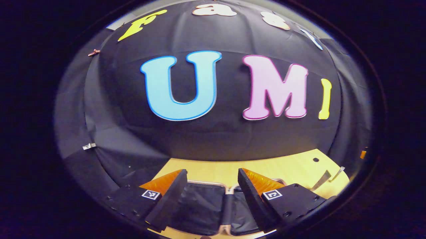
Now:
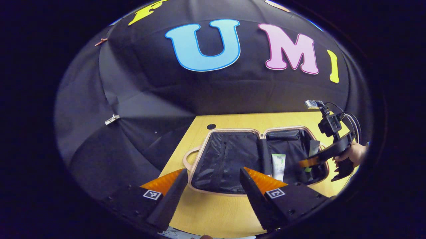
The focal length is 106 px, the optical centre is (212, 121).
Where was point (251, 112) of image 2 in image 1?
[226, 161]
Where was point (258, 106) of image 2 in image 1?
[233, 155]
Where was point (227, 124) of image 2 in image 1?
[200, 172]
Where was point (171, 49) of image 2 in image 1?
[143, 88]
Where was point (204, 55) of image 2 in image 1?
[175, 102]
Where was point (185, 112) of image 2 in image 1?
[159, 153]
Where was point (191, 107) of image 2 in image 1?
[163, 150]
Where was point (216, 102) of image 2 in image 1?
[188, 149]
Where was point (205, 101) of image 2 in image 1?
[177, 147]
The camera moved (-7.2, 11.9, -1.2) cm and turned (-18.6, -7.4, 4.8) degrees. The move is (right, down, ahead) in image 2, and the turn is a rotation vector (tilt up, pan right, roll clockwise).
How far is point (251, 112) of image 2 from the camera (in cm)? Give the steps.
In image 1: (226, 161)
Lens distortion: too large to triangulate
Depth by eye ≈ 63.2 cm
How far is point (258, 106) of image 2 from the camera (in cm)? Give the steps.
In image 1: (233, 155)
Lens distortion: too large to triangulate
Depth by eye ≈ 58.0 cm
